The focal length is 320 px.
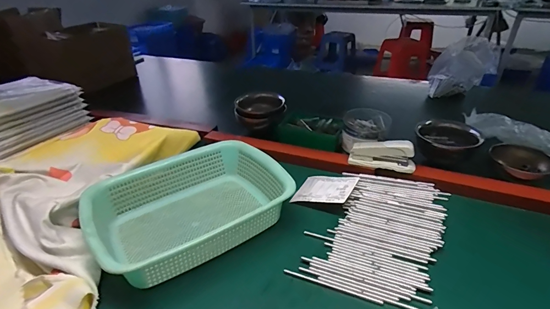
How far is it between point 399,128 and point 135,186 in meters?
0.868

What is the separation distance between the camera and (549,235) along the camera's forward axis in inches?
19.43

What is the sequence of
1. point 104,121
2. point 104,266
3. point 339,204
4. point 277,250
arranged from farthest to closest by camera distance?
point 104,121 → point 339,204 → point 277,250 → point 104,266

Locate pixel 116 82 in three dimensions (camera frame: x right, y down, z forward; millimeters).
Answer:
(-600, -274, 1226)

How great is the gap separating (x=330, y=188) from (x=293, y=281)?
0.204 m

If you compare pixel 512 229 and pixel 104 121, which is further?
pixel 104 121

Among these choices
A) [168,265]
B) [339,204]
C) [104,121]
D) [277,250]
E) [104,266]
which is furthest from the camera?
[104,121]

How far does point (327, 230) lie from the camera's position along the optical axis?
53.0cm

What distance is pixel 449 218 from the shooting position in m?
0.519

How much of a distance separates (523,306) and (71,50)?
1.204 meters

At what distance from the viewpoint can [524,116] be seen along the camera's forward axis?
6.309ft

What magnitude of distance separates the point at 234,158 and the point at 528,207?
52.4 centimetres

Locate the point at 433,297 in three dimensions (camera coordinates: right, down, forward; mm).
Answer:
(205, 185, 419)

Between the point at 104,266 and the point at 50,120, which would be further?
the point at 50,120

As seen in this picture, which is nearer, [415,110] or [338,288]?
[338,288]

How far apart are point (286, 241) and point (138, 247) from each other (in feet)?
0.781

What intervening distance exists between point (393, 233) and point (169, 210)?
383 millimetres

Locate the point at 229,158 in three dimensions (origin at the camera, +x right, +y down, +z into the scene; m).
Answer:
(-0.092, 0.008, 0.646)

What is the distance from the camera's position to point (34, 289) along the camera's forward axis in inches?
16.53

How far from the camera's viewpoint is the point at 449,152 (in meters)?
0.671

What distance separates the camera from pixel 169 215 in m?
0.575

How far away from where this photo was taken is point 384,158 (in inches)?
24.83

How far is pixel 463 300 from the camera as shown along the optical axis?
0.417m
